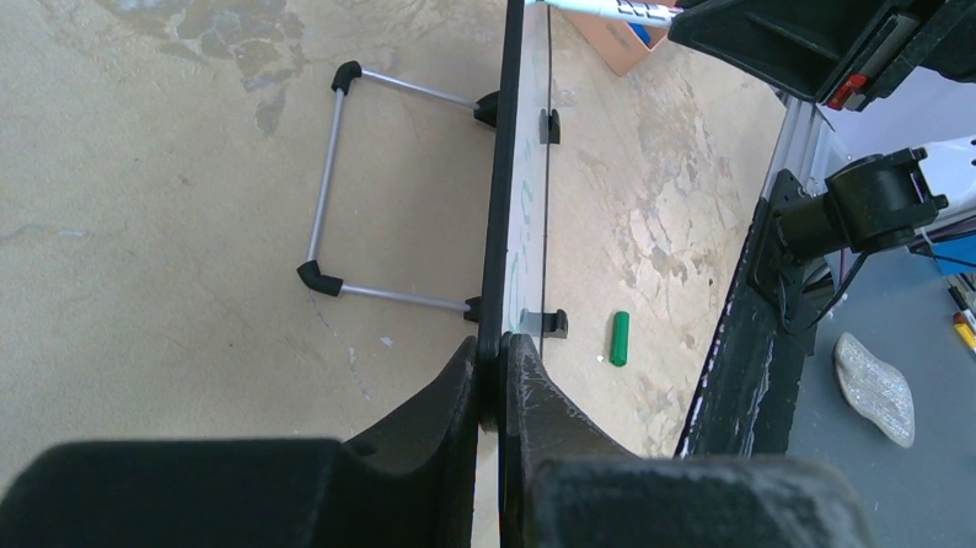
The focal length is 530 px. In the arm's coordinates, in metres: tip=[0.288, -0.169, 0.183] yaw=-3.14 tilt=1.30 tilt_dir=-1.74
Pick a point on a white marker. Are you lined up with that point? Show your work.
White marker: pixel (649, 14)
Spot straight below the gripper: (345, 416)
Gap right in the image ~ 0.081 m
Gap up in the image ~ 0.182 m
Image right, in the arm's axes = (cos(yaw), sin(yaw)) = (cos(-3.14), sin(-3.14)) = (-1.000, -0.002)
Image up, in the arm's axes = (-sin(yaw), cos(yaw)) = (0.002, -1.000)
Move = gap right * image right + gap up * image up = 0.081 * (-1.000, -0.002) + 0.182 * (0.002, -1.000) = (-0.081, -0.182) m
Target = tip + move = (0.288, -0.169) + (-0.081, -0.182) = (0.207, -0.351) m
Distance to move = sqrt((-0.081)**2 + (-0.182)**2) = 0.199 m
Lined up (within 0.02 m)? 0.199 >= 0.02, so no
